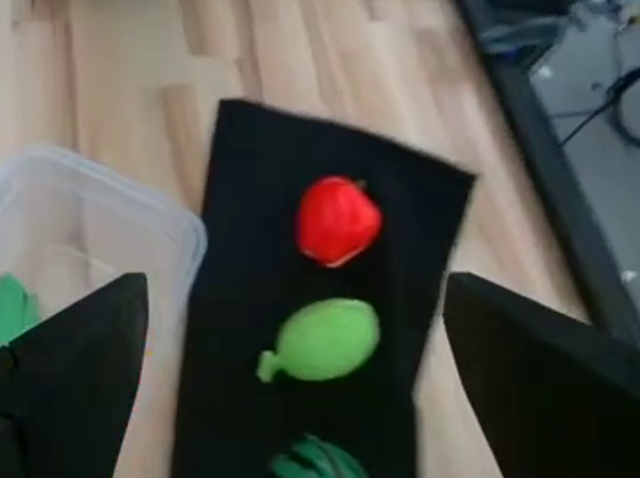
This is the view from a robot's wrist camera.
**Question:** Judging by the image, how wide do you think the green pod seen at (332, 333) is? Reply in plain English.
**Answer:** The green pod seen at (332, 333) has a width of 4.7 centimetres.

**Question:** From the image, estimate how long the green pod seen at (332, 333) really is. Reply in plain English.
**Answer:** The maximum extent of the green pod seen at (332, 333) is roughly 6.7 centimetres.

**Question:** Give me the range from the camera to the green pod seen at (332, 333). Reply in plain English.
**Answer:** Seen from the camera, the green pod seen at (332, 333) lies at a depth of 36.0 centimetres.

